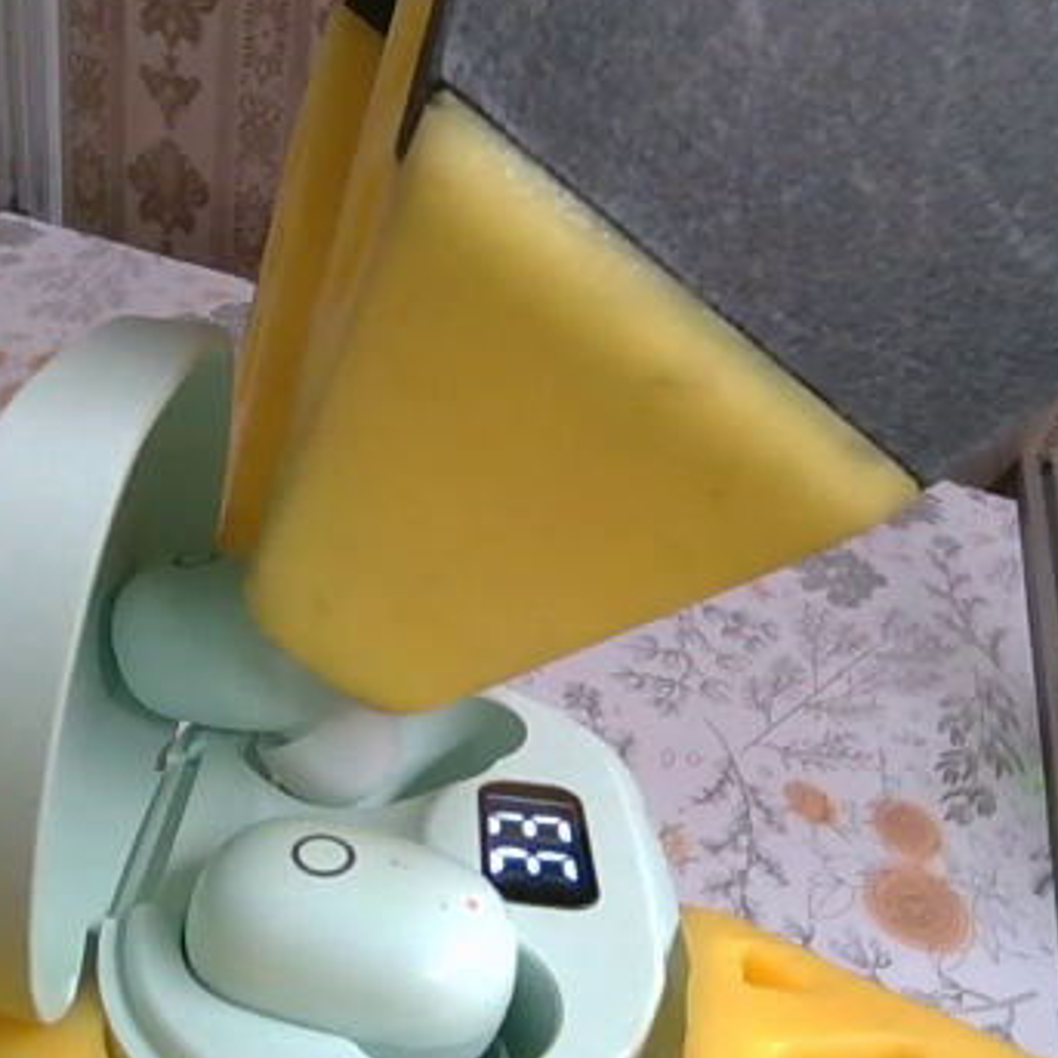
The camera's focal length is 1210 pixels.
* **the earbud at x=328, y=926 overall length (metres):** 0.02
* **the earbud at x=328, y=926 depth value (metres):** 0.07
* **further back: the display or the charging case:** display
